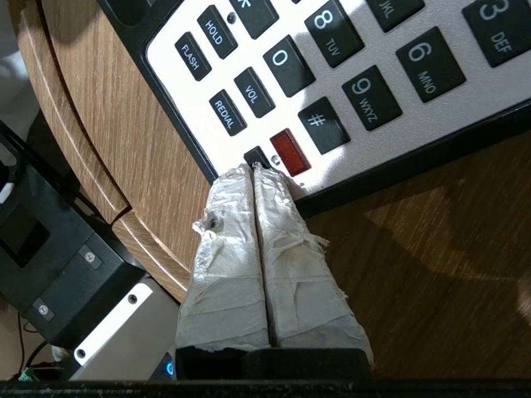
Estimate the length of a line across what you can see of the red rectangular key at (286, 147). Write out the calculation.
Real span ~ 1.5 cm
Opposite edges: (278, 133), (301, 172)
Span in pixels = sqrt((301 - 278)**2 + (172 - 133)**2) = 45 px
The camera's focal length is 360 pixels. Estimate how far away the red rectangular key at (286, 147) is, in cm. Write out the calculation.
Distance from the camera = focal length * real span / span in pixels = 360 * 1.5 / 45 = 12.0 cm
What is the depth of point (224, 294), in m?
0.080
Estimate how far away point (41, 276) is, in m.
0.415
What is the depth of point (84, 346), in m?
0.402
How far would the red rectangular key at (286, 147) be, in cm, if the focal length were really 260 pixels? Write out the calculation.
Distance from the camera = focal length * real span / span in pixels = 260 * 1.5 / 45 = 8.7 cm
